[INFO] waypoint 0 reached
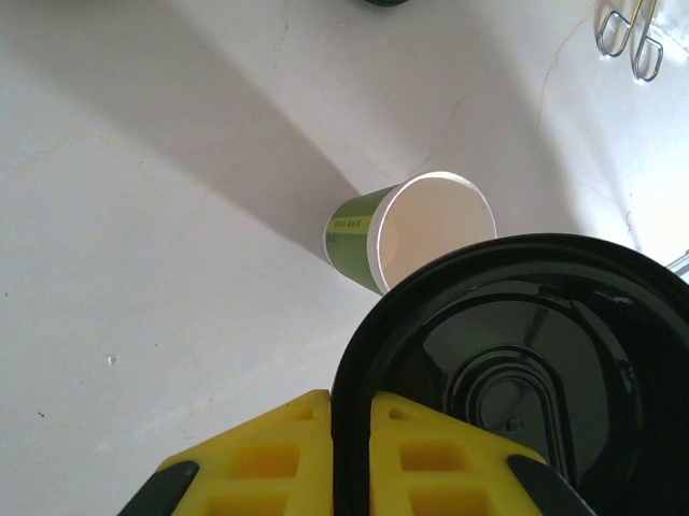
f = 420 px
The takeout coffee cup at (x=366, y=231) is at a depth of 24.6 centimeters.
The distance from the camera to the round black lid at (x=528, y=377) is 10.8 centimeters.
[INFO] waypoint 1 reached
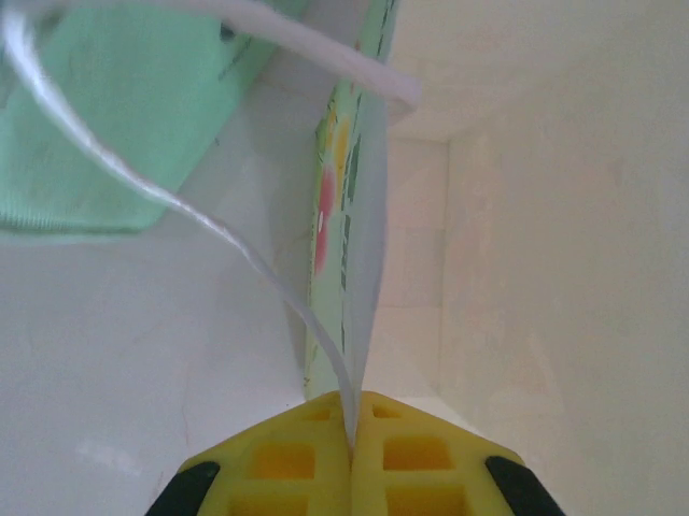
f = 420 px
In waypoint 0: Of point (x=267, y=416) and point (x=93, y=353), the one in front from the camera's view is point (x=267, y=416).
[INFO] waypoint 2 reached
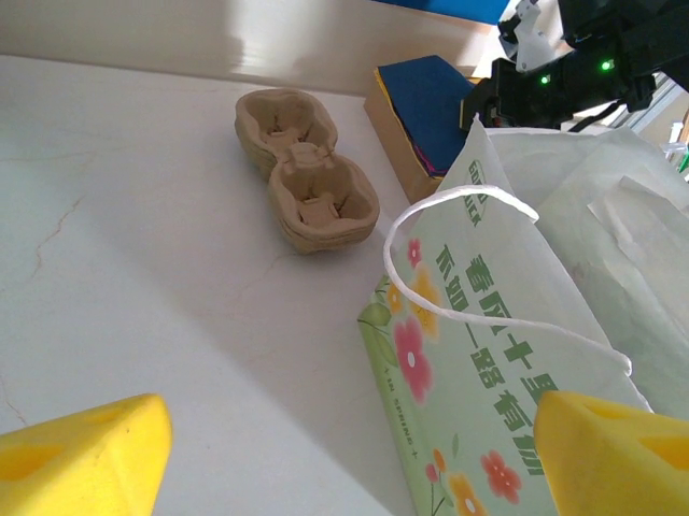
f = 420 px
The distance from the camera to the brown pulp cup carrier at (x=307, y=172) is 45.2 centimeters.
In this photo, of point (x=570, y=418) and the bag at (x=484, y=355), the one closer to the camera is point (x=570, y=418).
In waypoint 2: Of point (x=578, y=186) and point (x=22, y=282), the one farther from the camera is point (x=22, y=282).
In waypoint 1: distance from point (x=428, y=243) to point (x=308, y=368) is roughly 13.4 centimeters
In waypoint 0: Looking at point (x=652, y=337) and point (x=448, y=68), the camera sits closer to point (x=652, y=337).
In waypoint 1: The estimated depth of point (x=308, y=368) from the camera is 32.0 centimeters.
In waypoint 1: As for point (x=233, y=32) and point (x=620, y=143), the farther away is point (x=233, y=32).
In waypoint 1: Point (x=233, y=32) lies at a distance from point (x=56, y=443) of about 30.0 centimeters.
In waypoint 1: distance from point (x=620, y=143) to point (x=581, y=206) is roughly 3.2 centimeters
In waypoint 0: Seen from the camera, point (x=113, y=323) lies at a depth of 27.6 centimeters.
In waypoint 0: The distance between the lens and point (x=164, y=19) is 27.3 centimeters.
